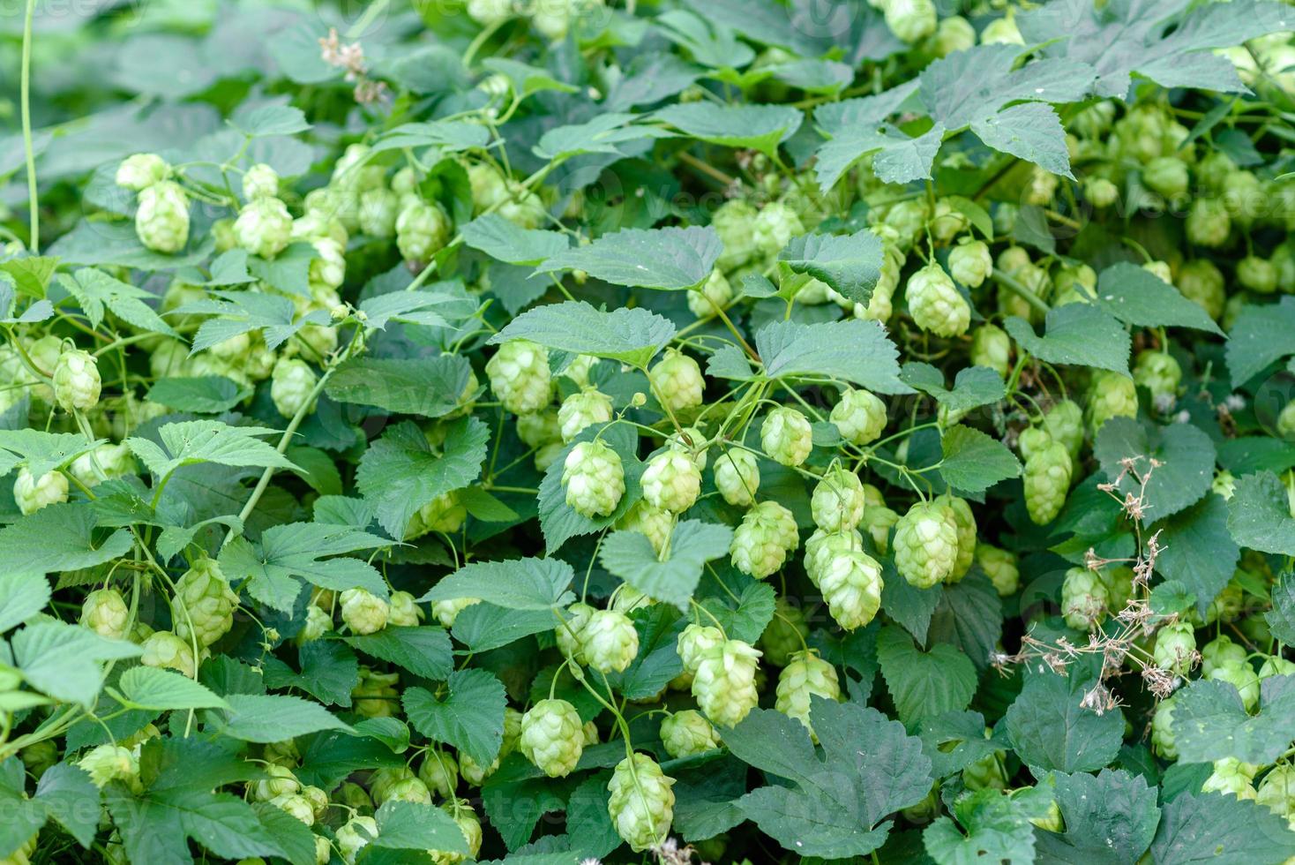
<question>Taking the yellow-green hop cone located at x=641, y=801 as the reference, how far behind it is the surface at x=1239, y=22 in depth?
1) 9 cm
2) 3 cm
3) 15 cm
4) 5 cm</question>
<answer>3</answer>
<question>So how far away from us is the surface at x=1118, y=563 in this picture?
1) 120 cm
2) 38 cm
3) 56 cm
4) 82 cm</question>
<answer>4</answer>
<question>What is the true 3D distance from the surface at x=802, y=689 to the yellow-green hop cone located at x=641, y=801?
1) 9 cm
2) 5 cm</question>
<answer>1</answer>
